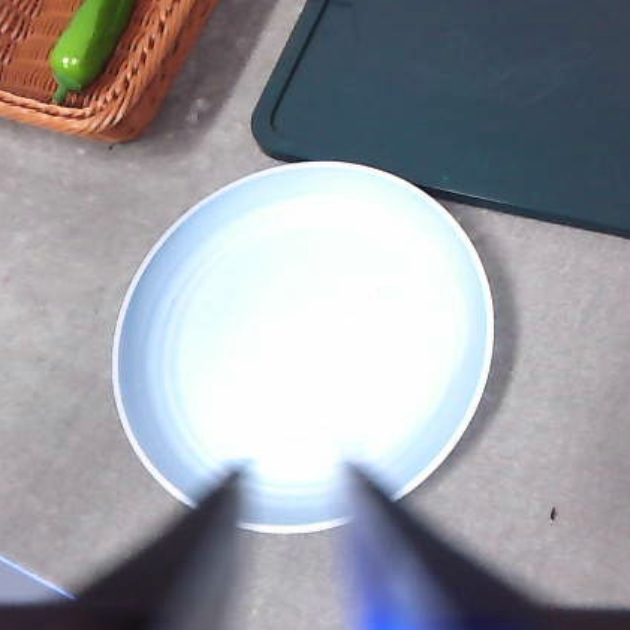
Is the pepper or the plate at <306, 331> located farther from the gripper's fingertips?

the pepper

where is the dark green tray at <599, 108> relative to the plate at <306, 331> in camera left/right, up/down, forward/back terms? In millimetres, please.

right by 156 millimetres, up by 119 millimetres and back by 5 millimetres

